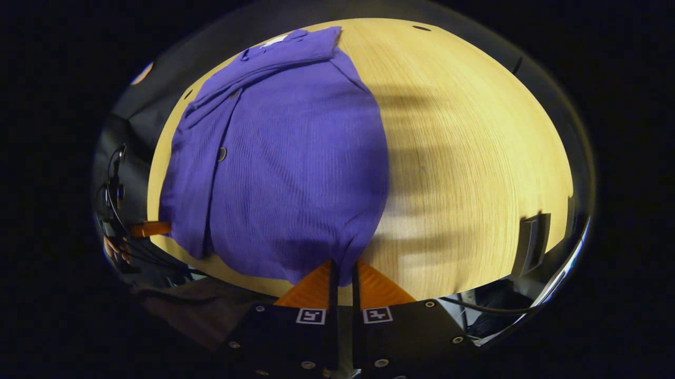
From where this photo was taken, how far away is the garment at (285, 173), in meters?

0.147 m

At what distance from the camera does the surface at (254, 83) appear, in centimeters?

18.1 cm

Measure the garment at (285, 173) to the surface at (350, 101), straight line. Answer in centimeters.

10.4 cm

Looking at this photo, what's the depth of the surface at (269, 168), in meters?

0.151 m

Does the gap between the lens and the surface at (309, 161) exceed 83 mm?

yes

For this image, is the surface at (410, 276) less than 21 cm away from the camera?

yes

